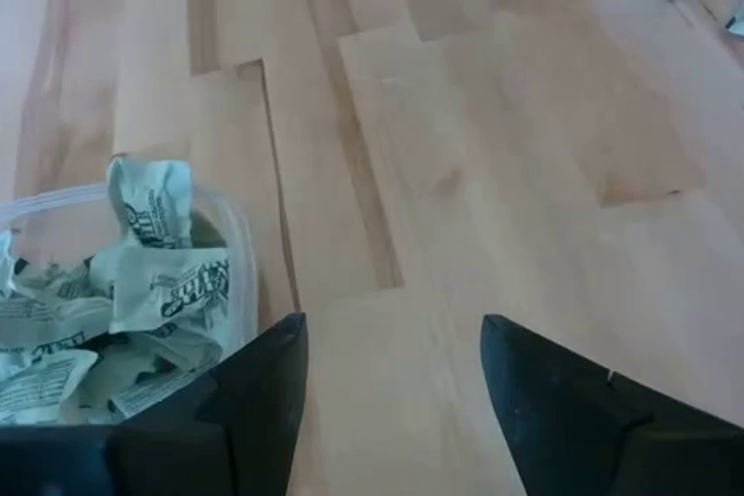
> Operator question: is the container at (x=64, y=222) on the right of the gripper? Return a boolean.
false
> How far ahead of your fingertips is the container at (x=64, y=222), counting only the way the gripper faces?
about 4.6 in
